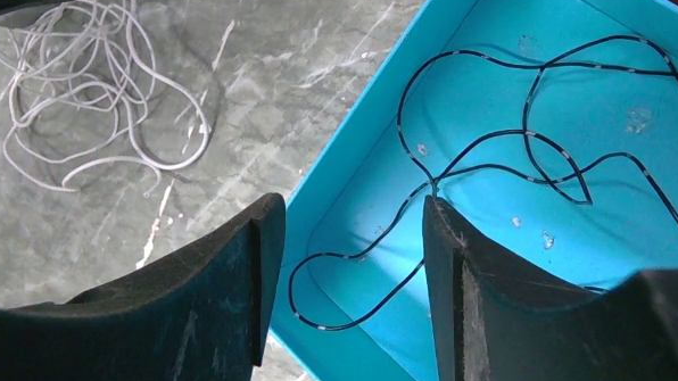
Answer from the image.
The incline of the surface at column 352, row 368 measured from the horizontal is 86 degrees.
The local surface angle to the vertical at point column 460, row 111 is 89 degrees.
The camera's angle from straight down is 25 degrees.
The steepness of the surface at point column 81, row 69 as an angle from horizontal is 1 degree.
